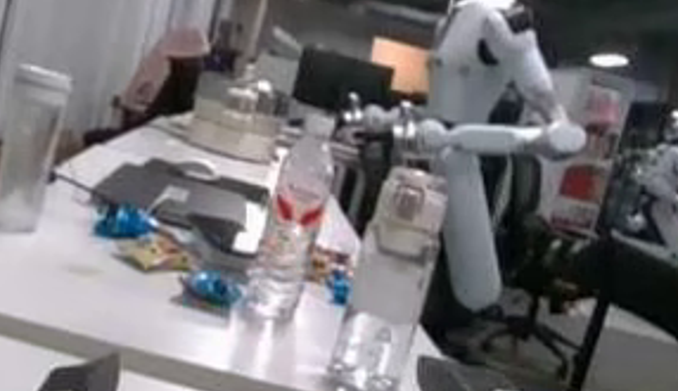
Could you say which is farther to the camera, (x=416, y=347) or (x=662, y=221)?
(x=662, y=221)

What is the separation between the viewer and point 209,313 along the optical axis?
80.3 cm

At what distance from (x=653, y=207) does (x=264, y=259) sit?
5778 mm

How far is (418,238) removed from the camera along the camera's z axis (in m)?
0.719

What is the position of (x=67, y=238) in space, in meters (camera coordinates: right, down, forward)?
(-0.336, 0.053, 0.930)

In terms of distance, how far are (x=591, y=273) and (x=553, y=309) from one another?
875 millimetres

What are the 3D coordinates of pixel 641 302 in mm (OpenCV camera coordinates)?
(1076, 385, 3025)

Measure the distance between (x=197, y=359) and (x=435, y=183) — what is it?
0.264m

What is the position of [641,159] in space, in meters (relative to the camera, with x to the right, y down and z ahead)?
(2.205, -0.266, 6.190)

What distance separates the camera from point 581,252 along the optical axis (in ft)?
11.336

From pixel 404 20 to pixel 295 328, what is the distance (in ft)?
20.779

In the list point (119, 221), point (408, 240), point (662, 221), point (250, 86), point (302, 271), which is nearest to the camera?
point (408, 240)

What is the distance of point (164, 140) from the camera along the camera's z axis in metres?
2.182

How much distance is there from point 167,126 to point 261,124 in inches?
17.79

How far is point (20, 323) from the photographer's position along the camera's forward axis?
0.643 metres

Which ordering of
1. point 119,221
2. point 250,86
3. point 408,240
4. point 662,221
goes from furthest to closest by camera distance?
point 662,221 > point 250,86 > point 119,221 > point 408,240

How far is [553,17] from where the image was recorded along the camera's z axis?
7356 millimetres

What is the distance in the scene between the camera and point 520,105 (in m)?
2.401

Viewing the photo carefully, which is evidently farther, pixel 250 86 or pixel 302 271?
pixel 250 86

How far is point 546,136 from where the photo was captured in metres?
2.109

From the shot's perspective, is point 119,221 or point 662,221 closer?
point 119,221

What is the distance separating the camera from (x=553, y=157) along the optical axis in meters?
2.133

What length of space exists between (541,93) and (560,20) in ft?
18.136
